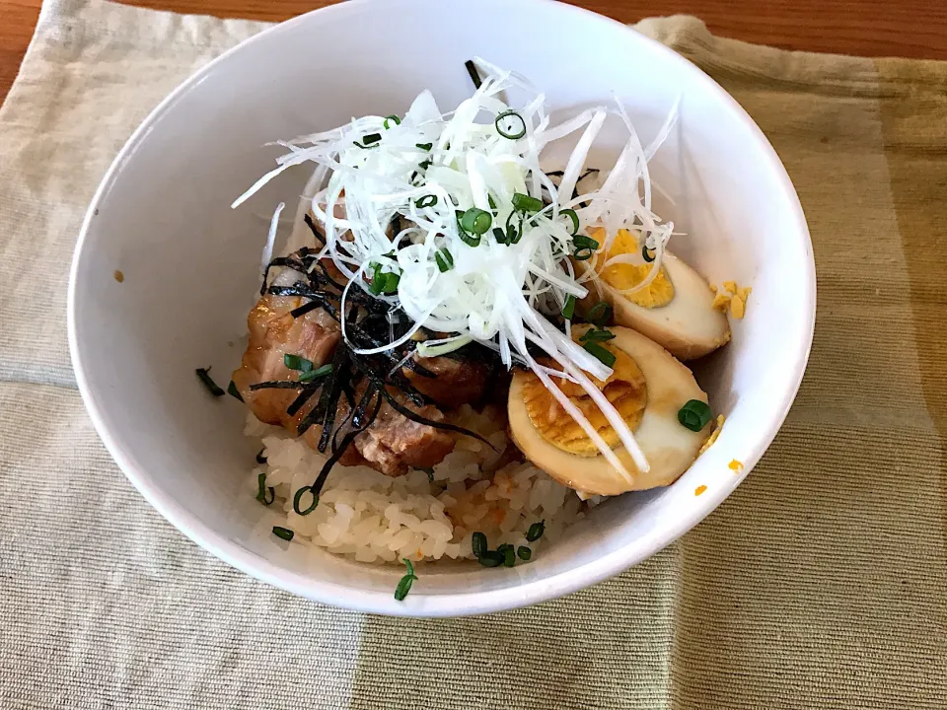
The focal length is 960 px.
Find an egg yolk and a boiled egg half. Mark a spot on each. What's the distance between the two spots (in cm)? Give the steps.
Egg yolk: at (563, 422), depth ≈ 23.3 cm
Boiled egg half: at (634, 400), depth ≈ 23.5 cm
Gap in the image plane ≈ 1.8 cm
Depth gap = 23.5 − 23.3 = 0.2 cm
Distance = √(gap in the image plane² + depth gap²) = √(1.8² + 0.2²) = 1.8 cm
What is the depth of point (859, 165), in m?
0.319
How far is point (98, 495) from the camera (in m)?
0.274
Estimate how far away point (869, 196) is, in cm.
31.3
